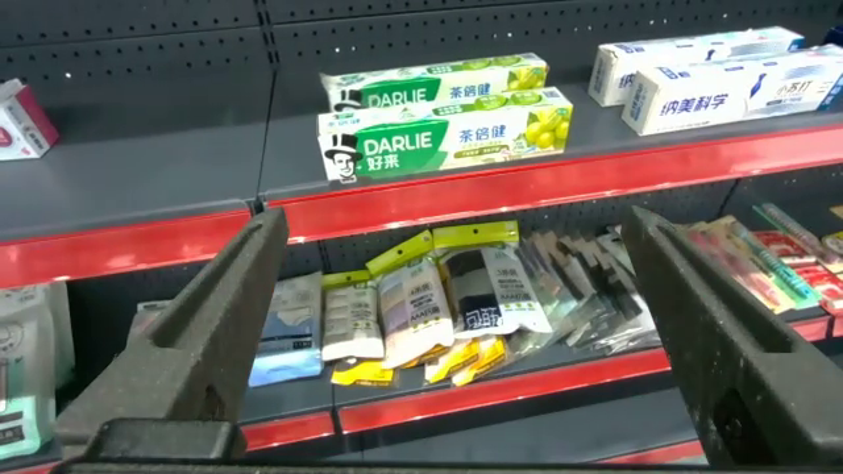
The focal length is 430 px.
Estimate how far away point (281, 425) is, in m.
0.67
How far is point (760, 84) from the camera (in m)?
0.43
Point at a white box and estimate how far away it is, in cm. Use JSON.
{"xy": [28, 131], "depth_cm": 43.5}
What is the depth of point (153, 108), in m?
0.52
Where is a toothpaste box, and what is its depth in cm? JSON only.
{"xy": [692, 96], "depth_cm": 42.0}
